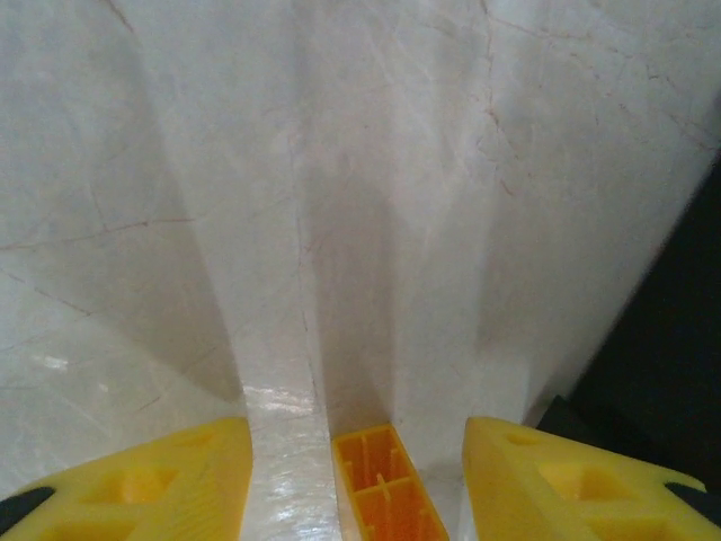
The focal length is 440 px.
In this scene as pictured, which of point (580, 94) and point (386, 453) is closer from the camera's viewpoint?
point (580, 94)

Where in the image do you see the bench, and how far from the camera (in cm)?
[338, 169], 7.8 cm

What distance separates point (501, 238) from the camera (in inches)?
3.72

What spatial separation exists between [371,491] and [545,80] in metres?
0.087

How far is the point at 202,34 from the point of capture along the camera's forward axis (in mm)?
64

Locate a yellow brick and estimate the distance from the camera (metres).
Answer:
(386, 489), 0.090 metres

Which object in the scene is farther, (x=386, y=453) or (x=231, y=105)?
(x=386, y=453)

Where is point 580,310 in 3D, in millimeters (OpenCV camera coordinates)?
(57, 10, 111)

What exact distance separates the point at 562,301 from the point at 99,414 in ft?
0.345

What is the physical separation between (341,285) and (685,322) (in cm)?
8.1

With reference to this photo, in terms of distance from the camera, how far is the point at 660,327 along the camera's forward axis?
10.7 cm

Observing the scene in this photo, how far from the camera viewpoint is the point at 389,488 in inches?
3.57

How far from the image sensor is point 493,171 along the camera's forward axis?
0.087 metres

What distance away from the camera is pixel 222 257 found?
7.9cm

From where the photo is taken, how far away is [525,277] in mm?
101

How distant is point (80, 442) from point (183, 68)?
0.242 feet

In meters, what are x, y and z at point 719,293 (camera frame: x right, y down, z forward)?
(0.081, 0.005, 0.097)

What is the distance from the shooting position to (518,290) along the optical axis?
10.2 cm

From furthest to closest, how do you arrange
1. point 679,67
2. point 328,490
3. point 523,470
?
point 328,490, point 679,67, point 523,470
